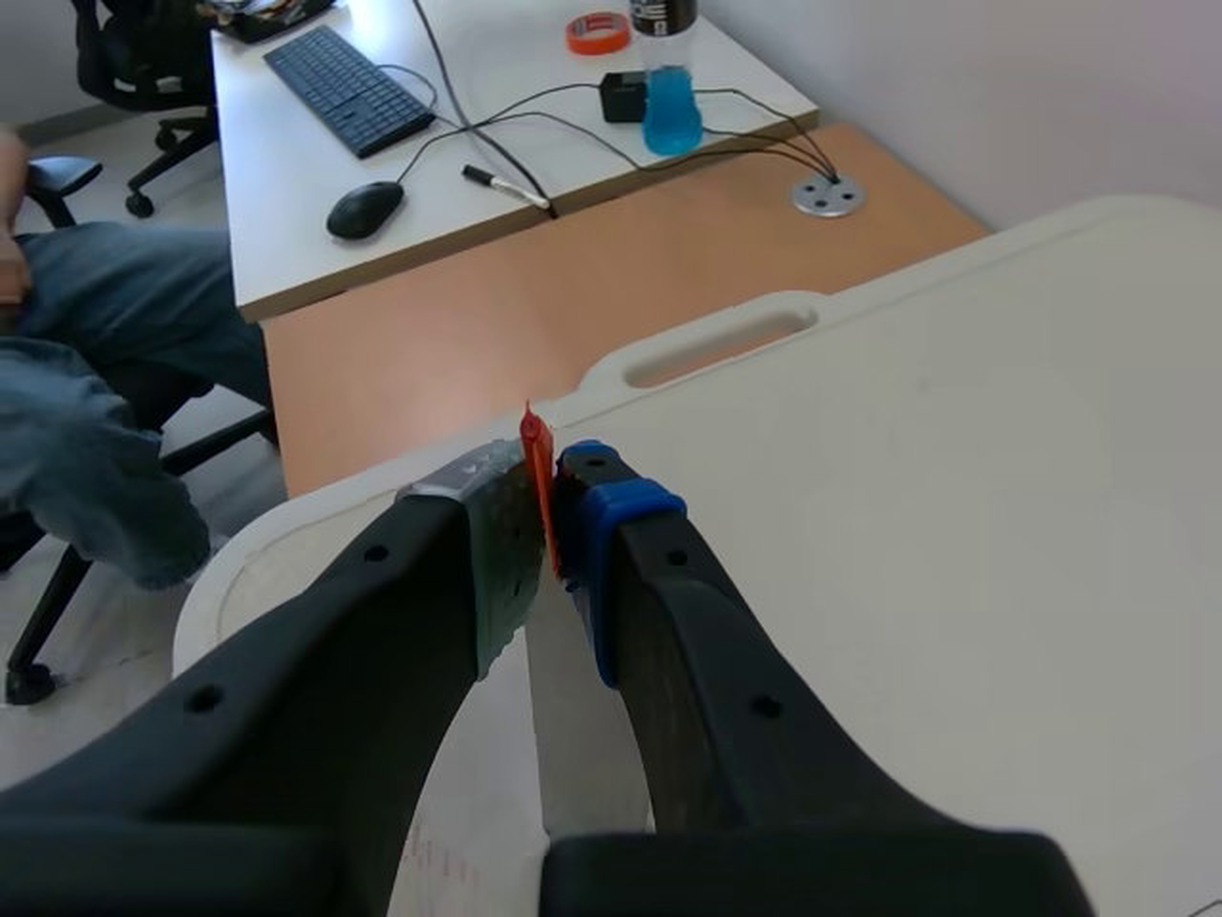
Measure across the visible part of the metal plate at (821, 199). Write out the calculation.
Real size ≈ 7.5 cm
Edge pixels: (791, 195), (865, 195)
Size in pixels = 865 - 791 = 74 px
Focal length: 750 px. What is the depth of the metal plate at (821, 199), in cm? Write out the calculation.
Distance from the camera = focal length · real size / size in pixels = 750 · 7.5 / 74 = 76.0 cm
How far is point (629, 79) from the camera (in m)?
0.866
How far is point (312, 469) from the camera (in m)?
0.657
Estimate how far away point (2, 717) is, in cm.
133.2
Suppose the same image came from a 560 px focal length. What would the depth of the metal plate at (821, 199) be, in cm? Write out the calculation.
Distance from the camera = focal length · real size / size in pixels = 560 · 7.5 / 74 = 56.8 cm
